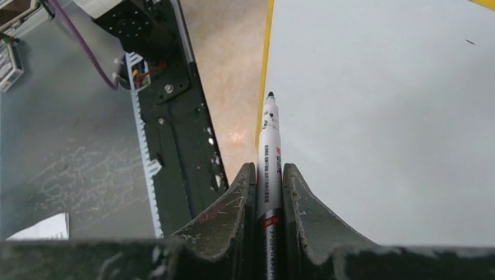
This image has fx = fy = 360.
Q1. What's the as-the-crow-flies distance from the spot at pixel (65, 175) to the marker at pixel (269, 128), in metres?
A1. They're about 0.599 m apart.

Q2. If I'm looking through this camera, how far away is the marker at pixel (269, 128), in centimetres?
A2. 15.8 cm or so.

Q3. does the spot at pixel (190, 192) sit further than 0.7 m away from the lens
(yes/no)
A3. no

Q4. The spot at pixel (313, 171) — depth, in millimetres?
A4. Its depth is about 388 mm.

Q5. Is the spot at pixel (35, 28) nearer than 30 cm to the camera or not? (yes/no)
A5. no

